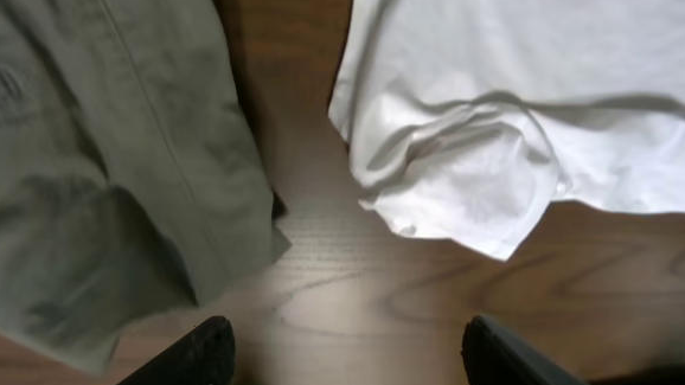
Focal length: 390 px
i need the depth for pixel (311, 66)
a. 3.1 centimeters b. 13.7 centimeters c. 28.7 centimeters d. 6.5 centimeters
c
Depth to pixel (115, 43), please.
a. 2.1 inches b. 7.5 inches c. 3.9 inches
b
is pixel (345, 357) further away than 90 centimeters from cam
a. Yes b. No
b
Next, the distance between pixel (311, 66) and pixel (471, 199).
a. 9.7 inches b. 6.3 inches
b
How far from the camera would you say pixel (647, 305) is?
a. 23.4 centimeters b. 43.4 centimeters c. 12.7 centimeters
b
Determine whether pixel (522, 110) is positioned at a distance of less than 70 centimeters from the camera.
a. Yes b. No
a
